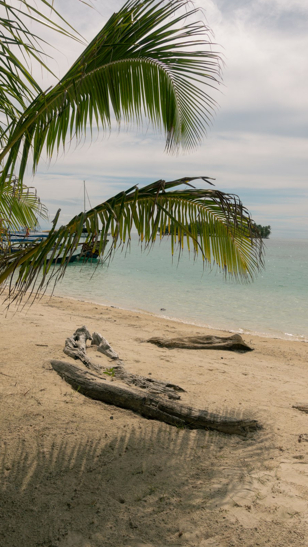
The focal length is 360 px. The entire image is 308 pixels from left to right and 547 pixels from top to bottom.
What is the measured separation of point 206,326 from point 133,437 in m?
7.57

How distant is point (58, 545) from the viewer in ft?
6.85

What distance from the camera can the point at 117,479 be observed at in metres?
2.63

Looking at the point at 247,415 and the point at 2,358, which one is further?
the point at 2,358

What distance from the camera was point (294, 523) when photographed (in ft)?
7.52

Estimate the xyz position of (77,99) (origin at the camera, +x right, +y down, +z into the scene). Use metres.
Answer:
(-0.59, -1.35, 2.85)

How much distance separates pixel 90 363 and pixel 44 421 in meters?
1.40

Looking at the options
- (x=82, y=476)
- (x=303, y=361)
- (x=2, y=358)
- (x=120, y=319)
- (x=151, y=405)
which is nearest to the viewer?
(x=82, y=476)

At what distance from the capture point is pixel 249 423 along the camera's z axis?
344cm

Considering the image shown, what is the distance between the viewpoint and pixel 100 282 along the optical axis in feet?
64.1

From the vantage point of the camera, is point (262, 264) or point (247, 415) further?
point (247, 415)

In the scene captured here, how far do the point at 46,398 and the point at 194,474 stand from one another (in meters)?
1.69

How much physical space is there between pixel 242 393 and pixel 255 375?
1076 millimetres

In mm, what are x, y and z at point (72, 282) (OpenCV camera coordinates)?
(-4204, 491, 18687)

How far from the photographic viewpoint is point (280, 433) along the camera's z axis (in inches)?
138

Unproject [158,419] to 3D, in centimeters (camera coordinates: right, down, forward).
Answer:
(4, 142, 351)

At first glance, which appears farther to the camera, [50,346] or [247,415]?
[50,346]

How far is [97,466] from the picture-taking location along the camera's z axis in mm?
2750

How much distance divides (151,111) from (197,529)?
129 inches

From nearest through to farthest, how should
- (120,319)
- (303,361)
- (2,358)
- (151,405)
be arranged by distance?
(151,405) → (2,358) → (303,361) → (120,319)

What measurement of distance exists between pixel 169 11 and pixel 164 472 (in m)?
3.53

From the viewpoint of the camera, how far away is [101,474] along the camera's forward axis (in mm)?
2675

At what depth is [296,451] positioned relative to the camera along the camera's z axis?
125 inches
